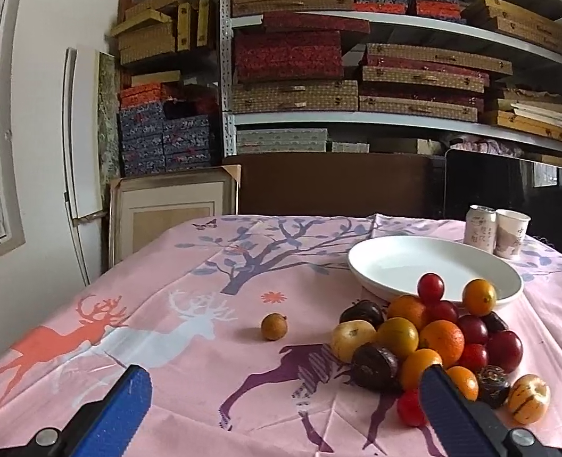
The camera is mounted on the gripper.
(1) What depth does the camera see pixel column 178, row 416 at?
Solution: 8.3 inches
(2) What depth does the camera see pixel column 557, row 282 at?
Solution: 15.4 inches
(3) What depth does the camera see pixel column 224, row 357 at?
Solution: 11.4 inches
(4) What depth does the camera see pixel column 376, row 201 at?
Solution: 51.7 inches
